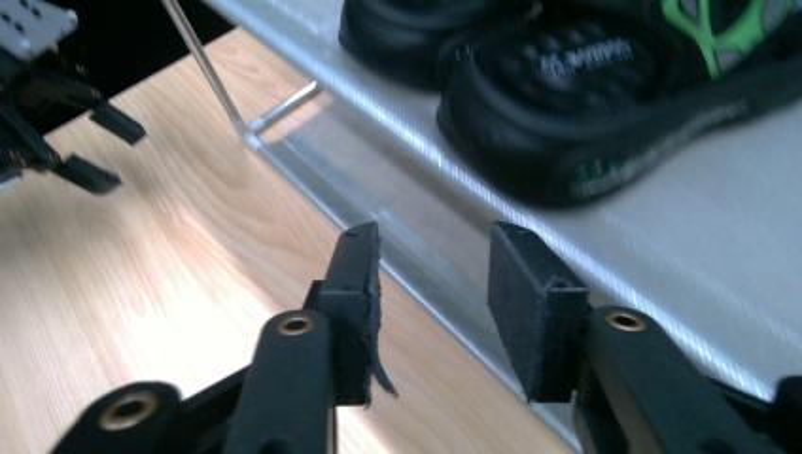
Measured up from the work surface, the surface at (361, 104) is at 0.190 m.
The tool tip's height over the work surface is 0.210 m.
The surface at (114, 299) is 0.000 m above the work surface.
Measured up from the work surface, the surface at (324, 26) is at 0.189 m.
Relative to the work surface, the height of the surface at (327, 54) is 0.191 m.
